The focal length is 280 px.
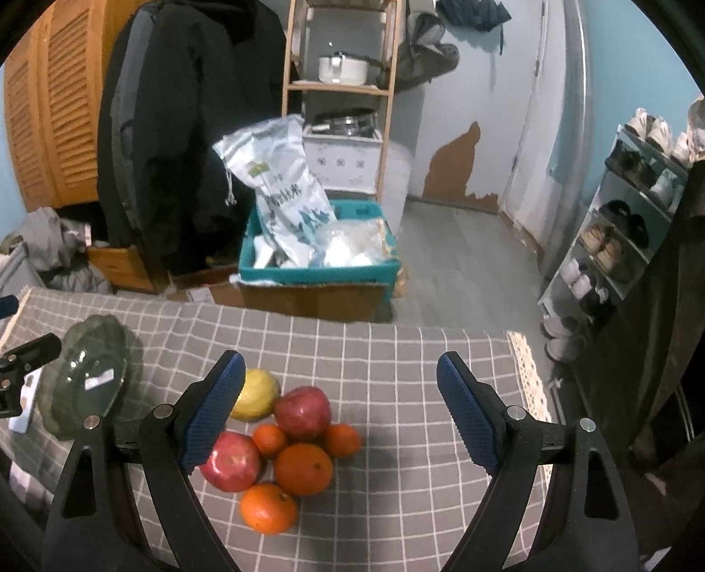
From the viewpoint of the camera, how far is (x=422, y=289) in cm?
109.8

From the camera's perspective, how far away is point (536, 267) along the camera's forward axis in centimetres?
131.9

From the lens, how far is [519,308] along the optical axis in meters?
1.06

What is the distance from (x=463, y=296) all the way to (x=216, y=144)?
1.01 metres

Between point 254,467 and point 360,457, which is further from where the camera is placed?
point 360,457

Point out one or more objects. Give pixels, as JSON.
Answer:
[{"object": "bowl", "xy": [90, 374]}, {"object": "shoe rack", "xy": [625, 225]}]

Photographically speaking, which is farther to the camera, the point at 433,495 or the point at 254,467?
the point at 433,495

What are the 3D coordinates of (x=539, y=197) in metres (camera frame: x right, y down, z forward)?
(1.146, -0.535, 1.361)

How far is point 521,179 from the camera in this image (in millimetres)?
1450

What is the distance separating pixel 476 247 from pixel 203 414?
4.931 ft

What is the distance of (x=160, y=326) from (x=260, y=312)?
0.607 ft

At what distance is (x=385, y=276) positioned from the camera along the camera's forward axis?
61.0 centimetres

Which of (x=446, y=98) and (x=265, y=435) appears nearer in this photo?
(x=265, y=435)

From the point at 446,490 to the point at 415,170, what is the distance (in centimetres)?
161.9

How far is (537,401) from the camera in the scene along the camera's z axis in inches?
13.31

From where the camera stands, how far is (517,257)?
1.36 meters

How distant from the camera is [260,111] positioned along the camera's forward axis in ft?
1.96

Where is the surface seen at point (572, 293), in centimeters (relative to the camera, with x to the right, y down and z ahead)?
(91.6, 3.4, 89.1)
